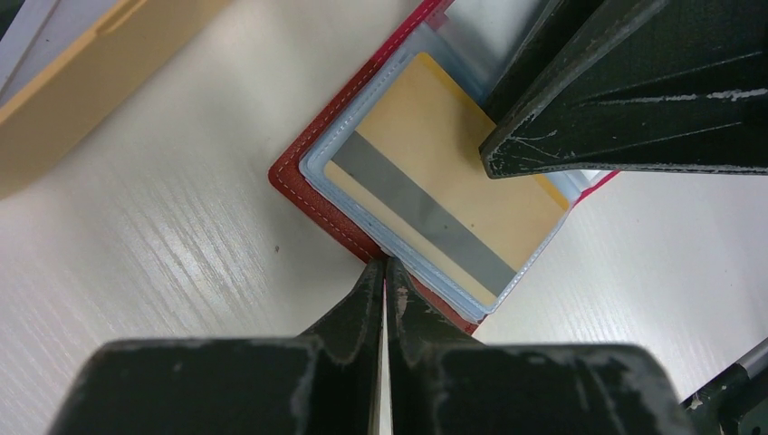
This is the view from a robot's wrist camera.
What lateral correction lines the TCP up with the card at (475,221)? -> Right by 1.3in
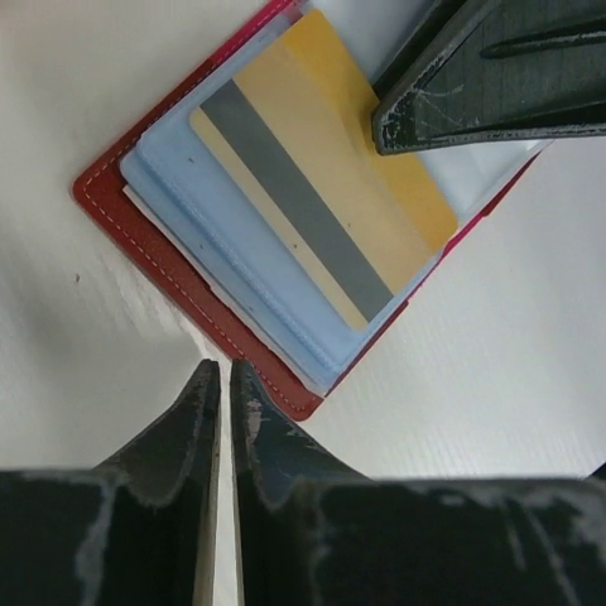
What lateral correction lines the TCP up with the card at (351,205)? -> Right by 1.5in
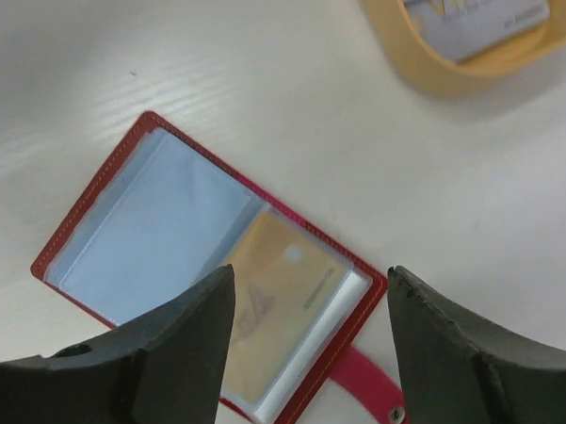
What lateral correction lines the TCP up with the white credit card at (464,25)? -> Right by 3.3in
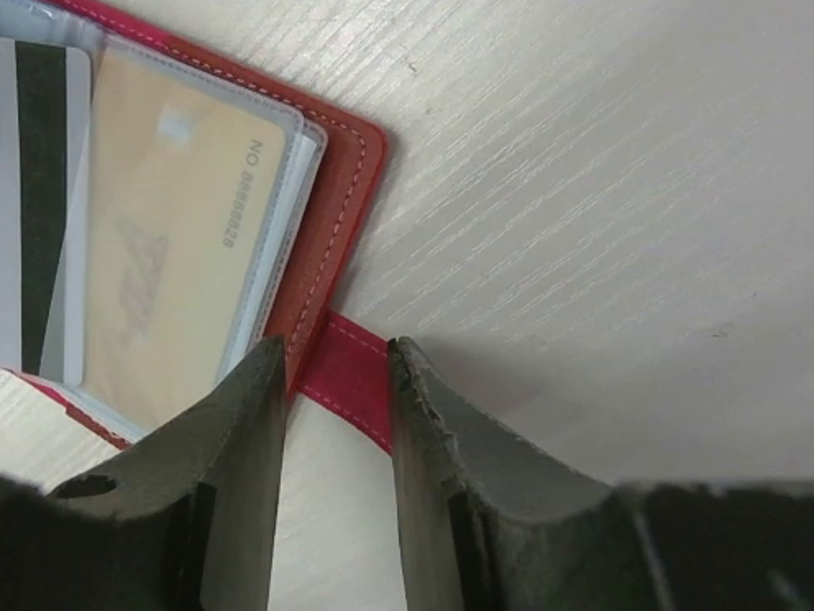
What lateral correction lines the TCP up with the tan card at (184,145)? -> Left by 1.3in
